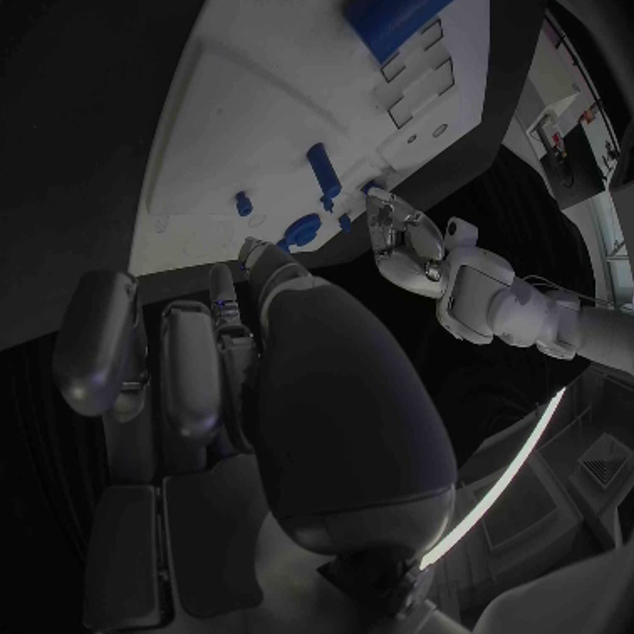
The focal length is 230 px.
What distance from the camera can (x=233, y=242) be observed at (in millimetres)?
260

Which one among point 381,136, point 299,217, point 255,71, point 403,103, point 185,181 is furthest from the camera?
point 299,217

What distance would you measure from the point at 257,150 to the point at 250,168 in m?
0.015

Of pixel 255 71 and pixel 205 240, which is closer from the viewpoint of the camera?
pixel 255 71

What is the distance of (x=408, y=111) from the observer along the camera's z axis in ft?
0.536

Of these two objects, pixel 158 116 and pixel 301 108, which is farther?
pixel 301 108

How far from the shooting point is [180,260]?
0.728 ft

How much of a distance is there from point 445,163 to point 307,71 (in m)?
0.397

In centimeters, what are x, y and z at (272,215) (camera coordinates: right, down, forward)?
(-4.9, -9.4, 24.5)

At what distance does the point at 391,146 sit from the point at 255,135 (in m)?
0.185

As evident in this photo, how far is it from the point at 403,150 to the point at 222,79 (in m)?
0.249

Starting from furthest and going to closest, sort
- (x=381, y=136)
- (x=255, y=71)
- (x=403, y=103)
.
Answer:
1. (x=381, y=136)
2. (x=403, y=103)
3. (x=255, y=71)

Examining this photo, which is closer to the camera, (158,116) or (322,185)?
(158,116)

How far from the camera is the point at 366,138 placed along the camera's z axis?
0.679 ft

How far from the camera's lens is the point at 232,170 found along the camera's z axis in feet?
0.452

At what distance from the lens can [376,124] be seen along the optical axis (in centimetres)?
19.4

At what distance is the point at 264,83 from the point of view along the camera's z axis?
9.3 cm

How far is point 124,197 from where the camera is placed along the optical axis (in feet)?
0.370

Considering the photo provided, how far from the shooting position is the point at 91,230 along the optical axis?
0.360 feet

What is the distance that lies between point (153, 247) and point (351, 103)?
0.667ft

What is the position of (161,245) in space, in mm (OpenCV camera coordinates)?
(-145, -56, 177)

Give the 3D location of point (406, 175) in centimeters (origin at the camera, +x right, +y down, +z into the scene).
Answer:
(15.5, -18.6, 34.0)

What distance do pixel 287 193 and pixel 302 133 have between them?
0.072m
